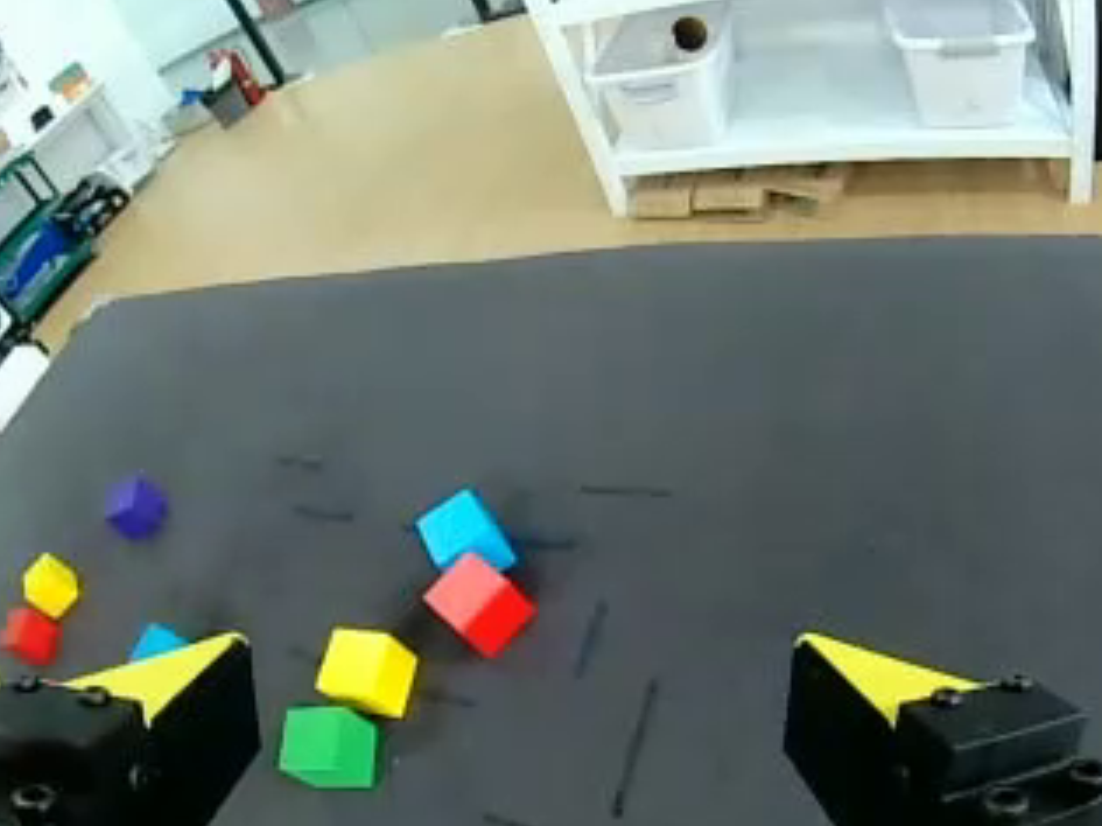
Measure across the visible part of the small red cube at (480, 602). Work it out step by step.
Actual size ≈ 3.9 cm
Opposite edges: (447, 570), (512, 634)
Size in the image = √((512 − 447)² + (634 − 570)²) = 91 px
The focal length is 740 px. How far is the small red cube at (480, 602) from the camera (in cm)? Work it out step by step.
Depth = focal length × actual size / size in the image = 740 × 3.9 / 91 = 31.7 cm
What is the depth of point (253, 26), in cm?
370.9
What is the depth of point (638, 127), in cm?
160.6
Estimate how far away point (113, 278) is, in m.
3.107
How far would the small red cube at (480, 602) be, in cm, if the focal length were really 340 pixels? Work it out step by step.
Depth = focal length × actual size / size in the image = 340 × 3.9 / 91 = 14.6 cm
